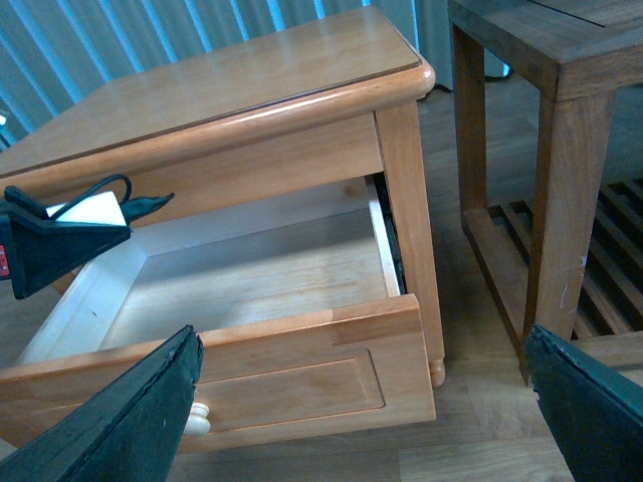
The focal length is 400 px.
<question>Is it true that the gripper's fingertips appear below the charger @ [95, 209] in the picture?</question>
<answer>Yep</answer>
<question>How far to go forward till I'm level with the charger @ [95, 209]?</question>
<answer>177 mm</answer>
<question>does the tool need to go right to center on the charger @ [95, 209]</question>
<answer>Nope</answer>
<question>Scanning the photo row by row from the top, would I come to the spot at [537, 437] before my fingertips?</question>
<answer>Nope</answer>
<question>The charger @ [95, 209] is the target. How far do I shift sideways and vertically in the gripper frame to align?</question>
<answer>167 mm to the left / 47 mm down</answer>
